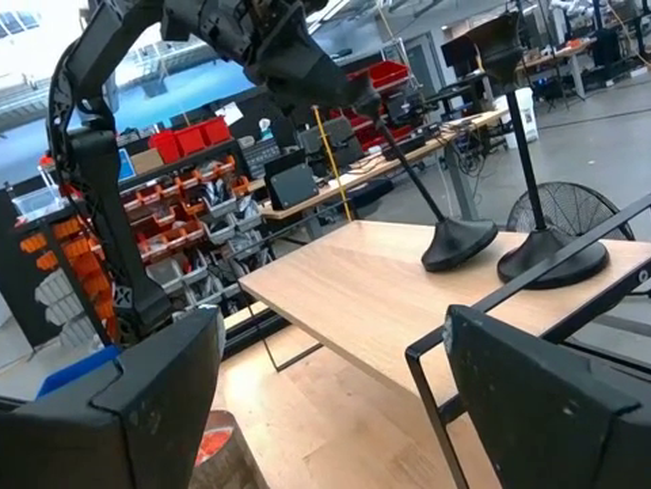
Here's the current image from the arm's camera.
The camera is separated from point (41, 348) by 4.14 m.
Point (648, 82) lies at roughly 5.50 m from the camera.
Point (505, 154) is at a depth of 4.75 m.
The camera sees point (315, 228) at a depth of 2.86 m.
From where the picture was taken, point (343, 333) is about 0.34 m away.
